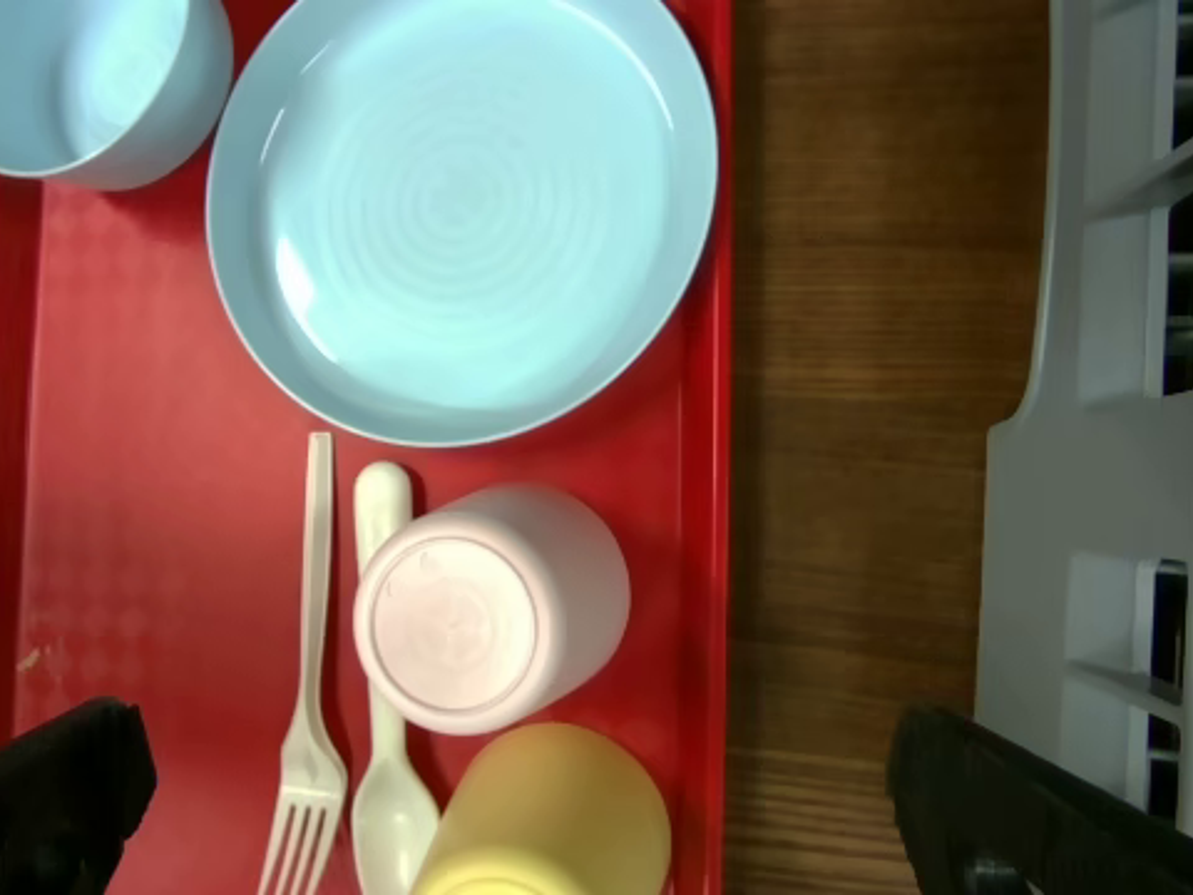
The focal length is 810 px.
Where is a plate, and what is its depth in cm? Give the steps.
Position in the image: (468, 157)
Edge pixels: (207, 222), (709, 222)
Size in the image = 709 - 207 = 502 px
Real size ≈ 18.3 cm
Distance from the camera = focal length × real size / size in the image = 810 × 18.3 / 502 = 29.5 cm
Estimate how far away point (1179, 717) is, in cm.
15.8
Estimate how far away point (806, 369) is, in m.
0.271
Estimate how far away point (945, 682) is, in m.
0.256
